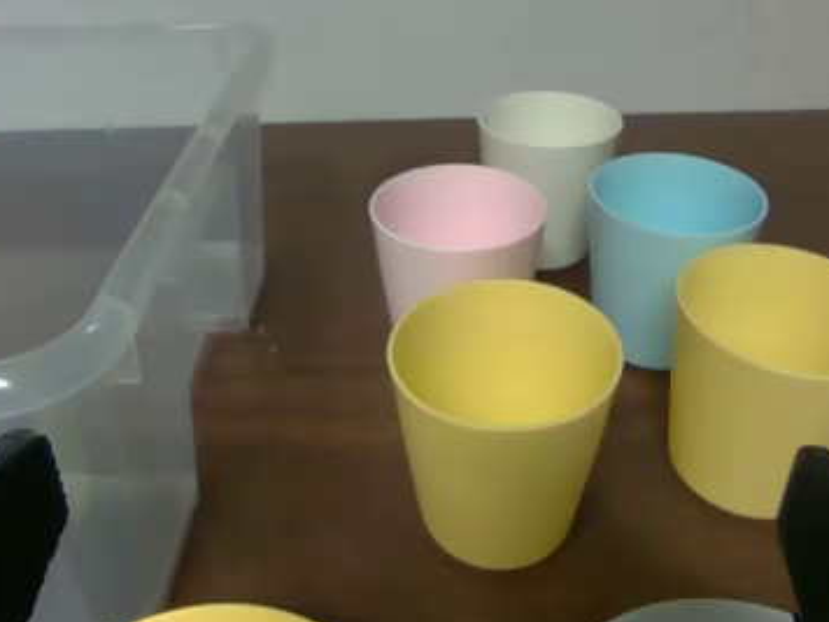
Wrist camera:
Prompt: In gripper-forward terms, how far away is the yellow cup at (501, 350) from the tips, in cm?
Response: Around 16.6 centimeters to go.

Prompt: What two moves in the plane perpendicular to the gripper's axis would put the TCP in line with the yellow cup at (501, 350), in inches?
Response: The gripper should go 1.3 inches to the right and 3.5 inches down.

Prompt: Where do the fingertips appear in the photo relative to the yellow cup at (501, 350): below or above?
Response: In the photo, the fingertips are below the yellow cup at (501, 350).

